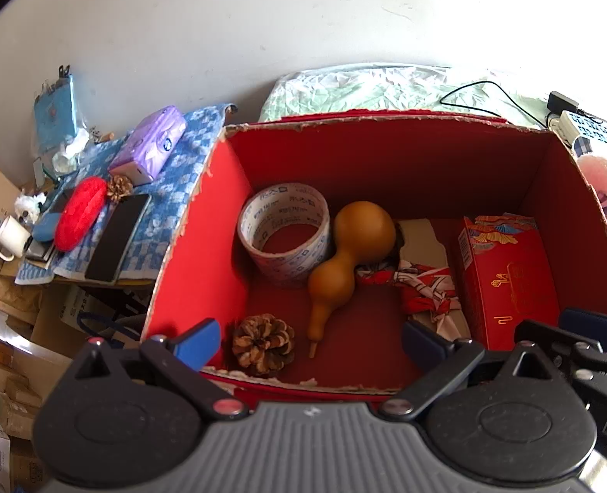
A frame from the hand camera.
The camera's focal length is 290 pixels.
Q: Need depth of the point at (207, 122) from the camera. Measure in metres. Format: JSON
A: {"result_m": 0.529}
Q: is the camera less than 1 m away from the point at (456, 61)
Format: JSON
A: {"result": true}
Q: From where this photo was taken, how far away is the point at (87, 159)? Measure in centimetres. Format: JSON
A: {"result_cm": 63.2}
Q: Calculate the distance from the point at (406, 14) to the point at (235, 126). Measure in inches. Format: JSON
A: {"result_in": 19.1}
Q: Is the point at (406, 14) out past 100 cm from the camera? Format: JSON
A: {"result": false}
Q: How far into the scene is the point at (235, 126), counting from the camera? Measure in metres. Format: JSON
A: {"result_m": 0.226}
